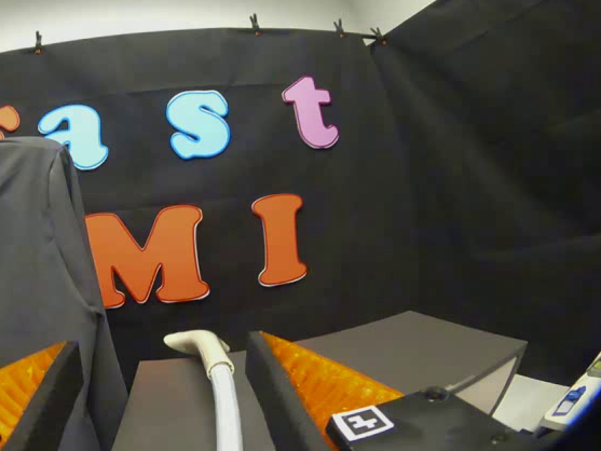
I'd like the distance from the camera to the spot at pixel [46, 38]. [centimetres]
94.3 centimetres, roughly.
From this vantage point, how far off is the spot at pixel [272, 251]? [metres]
The camera is 1.115 metres from the spot at pixel [272, 251].
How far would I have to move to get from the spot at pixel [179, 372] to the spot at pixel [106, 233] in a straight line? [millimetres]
About 611 millimetres apart.
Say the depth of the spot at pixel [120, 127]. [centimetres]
It's roughly 93.6 centimetres from the lens.
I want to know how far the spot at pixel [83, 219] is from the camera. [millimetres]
Approximately 337 millimetres.
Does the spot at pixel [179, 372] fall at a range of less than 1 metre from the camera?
yes
